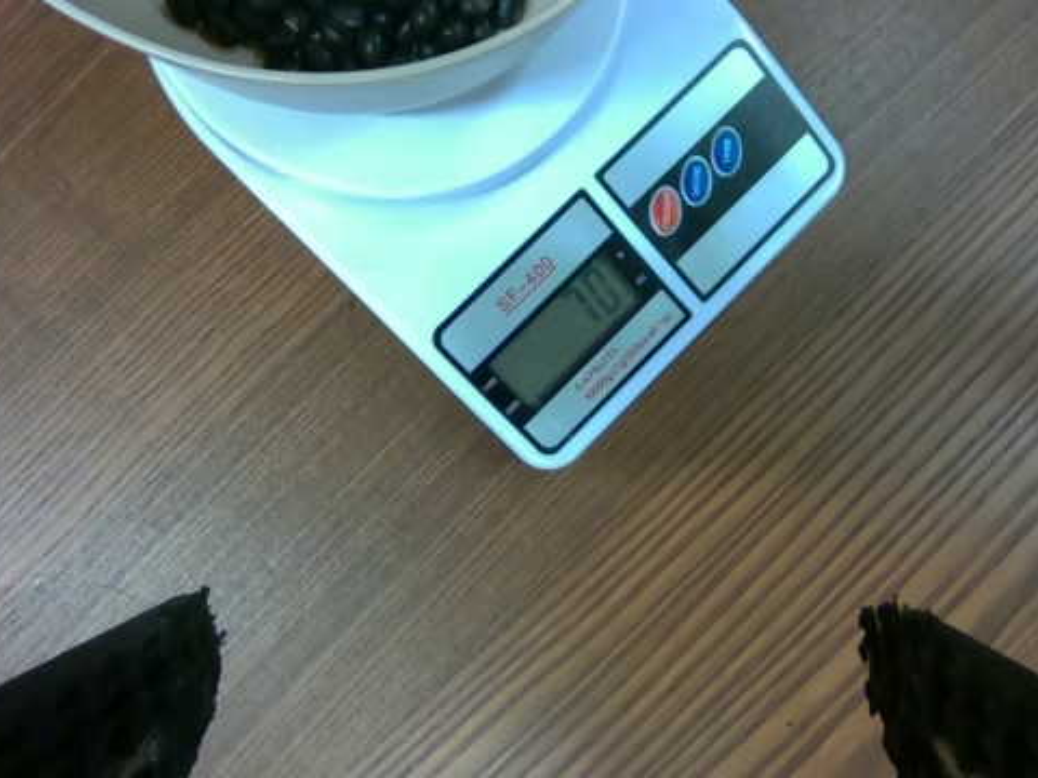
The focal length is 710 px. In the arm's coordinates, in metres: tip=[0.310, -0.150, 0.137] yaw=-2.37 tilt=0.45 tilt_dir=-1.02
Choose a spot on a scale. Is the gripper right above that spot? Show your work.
Scale: pixel (546, 217)
Spot straight below the gripper: (511, 478)
Error right in the image ≈ 0.009 m
Error up in the image ≈ 0.086 m
Image right, in the arm's axes = (cos(yaw), sin(yaw)) = (cos(-2.37), sin(-2.37)) = (-0.717, -0.697)
Image up, in the arm's axes = (-sin(yaw), cos(yaw)) = (0.697, -0.717)
Move = error right × image right + error up × image up = 0.009 × (-0.717, -0.697) + 0.086 × (0.697, -0.717) = (0.053, -0.068) m
New position = tip + move = (0.310, -0.150) + (0.053, -0.068) = (0.363, -0.218) m
Length of the move = √(0.053² + (-0.068)²) = 0.086 m
Lined up (within 0.02 m)? 0.086 ≥ 0.02, so no
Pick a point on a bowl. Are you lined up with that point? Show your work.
Bowl: pixel (401, 87)
Spot straight below the gripper: (511, 478)
Error right in the image ≈ -0.027 m
Error up in the image ≈ 0.094 m
Image right, in the arm's axes = (cos(yaw), sin(yaw)) = (cos(-2.37), sin(-2.37)) = (-0.717, -0.697)
Image up, in the arm's axes = (-sin(yaw), cos(yaw)) = (0.697, -0.717)
Move = error right × image right + error up × image up = -0.027 × (-0.717, -0.697) + 0.094 × (0.697, -0.717) = (0.085, -0.049) m
New position = tip + move = (0.310, -0.150) + (0.085, -0.049) = (0.395, -0.199) m
Length of the move = √(0.085² + (-0.049)²) = 0.098 m
Lined up (within 0.02 m)? 0.098 ≥ 0.02, so no
